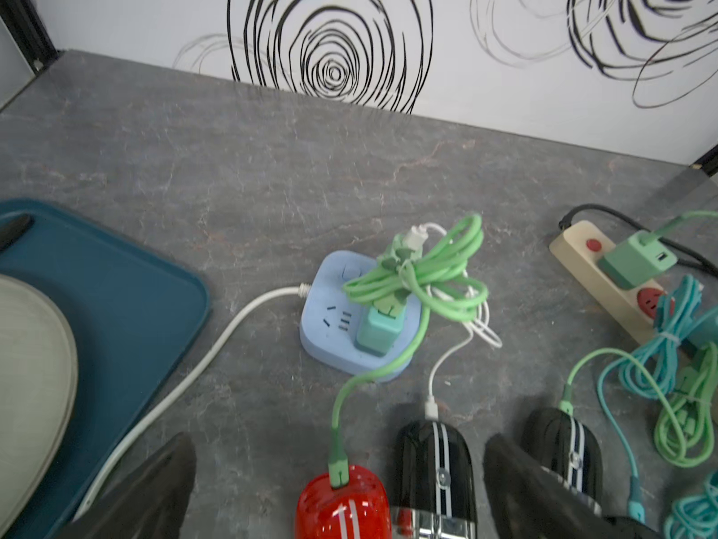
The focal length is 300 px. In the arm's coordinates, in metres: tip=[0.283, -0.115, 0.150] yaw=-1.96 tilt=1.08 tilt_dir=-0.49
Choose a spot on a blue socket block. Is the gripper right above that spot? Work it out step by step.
Blue socket block: at (323, 298)
Going straight down, the gripper lands at: (300, 472)
Offset right in the image ≈ 0.009 m
Offset up in the image ≈ 0.116 m
Image right, in the arm's axes = (cos(yaw), sin(yaw)) = (cos(-1.96), sin(-1.96)) = (-0.379, -0.925)
Image up, in the arm's axes = (-sin(yaw), cos(yaw)) = (0.925, -0.379)
Move = offset right × image right + offset up × image up = 0.009 × (-0.379, -0.925) + 0.116 × (0.925, -0.379) = (0.104, -0.052) m
Target = tip + move = (0.283, -0.115) + (0.104, -0.052) = (0.387, -0.167) m
Distance to move = √(0.104² + (-0.052)²) = 0.116 m
Lined up (within 0.02 m)? 0.116 ≥ 0.02, so no
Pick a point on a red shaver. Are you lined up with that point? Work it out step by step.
Red shaver: at (341, 506)
Going straight down, the gripper lands at: (300, 472)
Offset right in the image ≈ 0.018 m
Offset up in the image ≈ -0.017 m
Image right, in the arm's axes = (cos(yaw), sin(yaw)) = (cos(-1.96), sin(-1.96)) = (-0.379, -0.925)
Image up, in the arm's axes = (-sin(yaw), cos(yaw)) = (0.925, -0.379)
Move = offset right × image right + offset up × image up = 0.018 × (-0.379, -0.925) + (-0.017) × (0.925, -0.379) = (-0.023, -0.010) m
Target = tip + move = (0.283, -0.115) + (-0.023, -0.010) = (0.260, -0.125) m
Distance to move = √((-0.023)² + (-0.010)²) = 0.025 m
Lined up (within 0.02 m)? 0.025 ≥ 0.02, so no
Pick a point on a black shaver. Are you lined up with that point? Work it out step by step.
Black shaver: at (431, 467)
Going straight down, the gripper lands at: (300, 472)
Offset right in the image ≈ 0.087 m
Offset up in the image ≈ 0.002 m
Image right, in the arm's axes = (cos(yaw), sin(yaw)) = (cos(-1.96), sin(-1.96)) = (-0.379, -0.925)
Image up, in the arm's axes = (-sin(yaw), cos(yaw)) = (0.925, -0.379)
Move = offset right × image right + offset up × image up = 0.087 × (-0.379, -0.925) + 0.002 × (0.925, -0.379) = (-0.031, -0.081) m
Target = tip + move = (0.283, -0.115) + (-0.031, -0.081) = (0.252, -0.196) m
Distance to move = √((-0.031)² + (-0.081)²) = 0.087 m
Lined up (within 0.02 m)? 0.087 ≥ 0.02, so no
